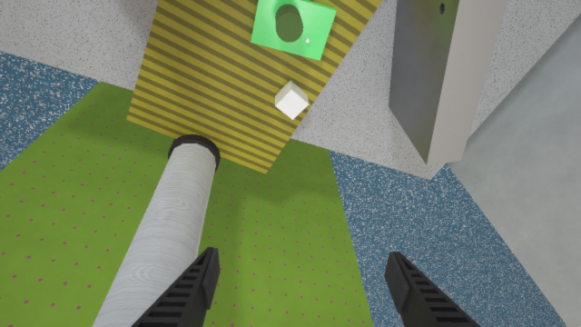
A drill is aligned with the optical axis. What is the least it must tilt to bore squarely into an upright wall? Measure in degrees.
51 degrees

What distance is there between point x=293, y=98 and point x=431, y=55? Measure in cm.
19.4 centimeters

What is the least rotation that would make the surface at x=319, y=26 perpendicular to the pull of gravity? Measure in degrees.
0 degrees

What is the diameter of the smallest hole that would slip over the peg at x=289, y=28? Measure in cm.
3.3 centimeters

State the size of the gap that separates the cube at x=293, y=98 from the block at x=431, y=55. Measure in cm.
13.6 centimeters

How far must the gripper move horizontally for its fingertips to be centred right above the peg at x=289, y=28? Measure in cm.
2.4 centimeters

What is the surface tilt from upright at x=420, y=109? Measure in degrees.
0 degrees

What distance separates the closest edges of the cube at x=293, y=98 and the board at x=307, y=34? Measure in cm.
4.5 centimeters

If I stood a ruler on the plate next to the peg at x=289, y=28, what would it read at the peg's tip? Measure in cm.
5.1 centimeters

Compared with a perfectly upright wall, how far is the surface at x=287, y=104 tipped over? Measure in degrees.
90 degrees

